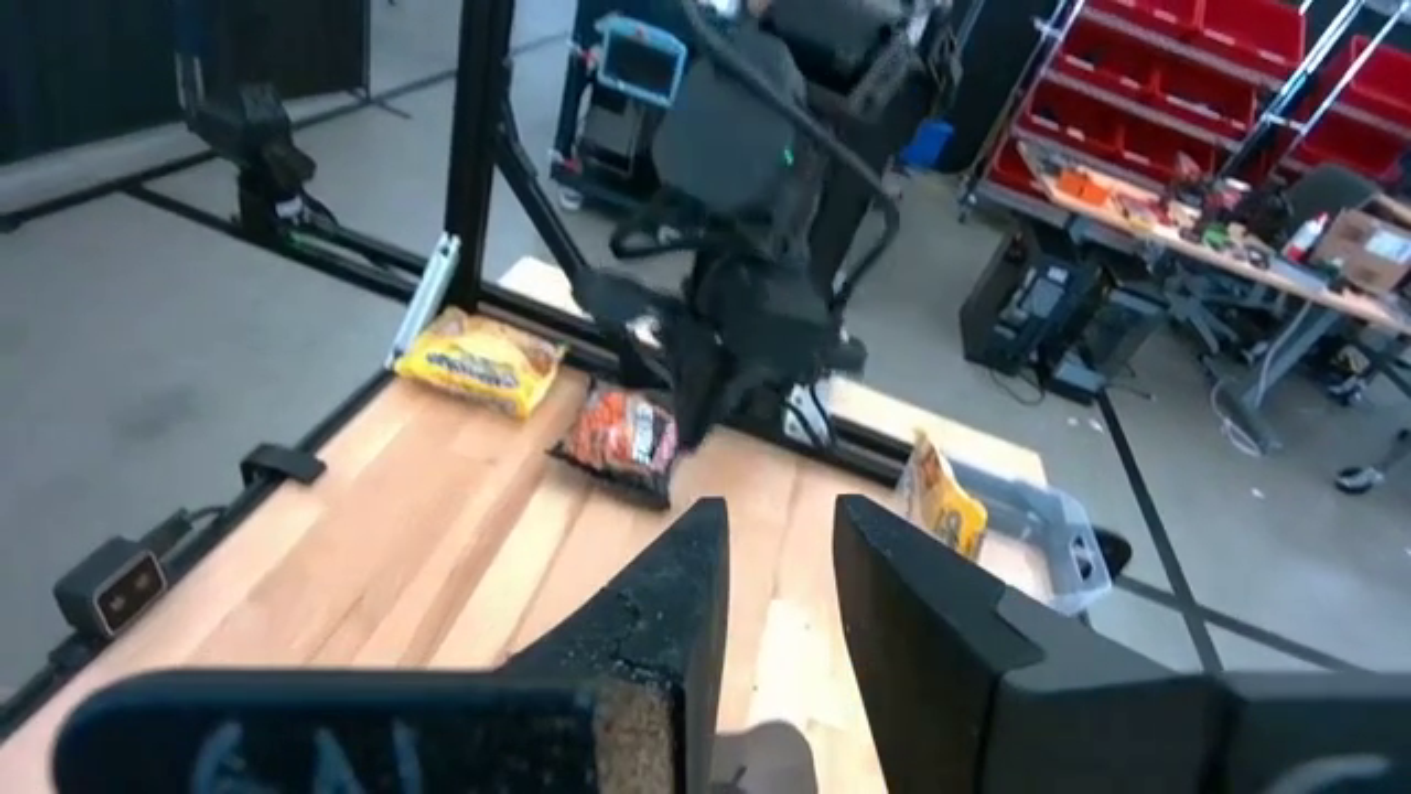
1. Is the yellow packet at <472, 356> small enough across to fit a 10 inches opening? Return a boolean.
True
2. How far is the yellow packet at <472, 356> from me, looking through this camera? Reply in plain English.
Approximately 28.4 inches.
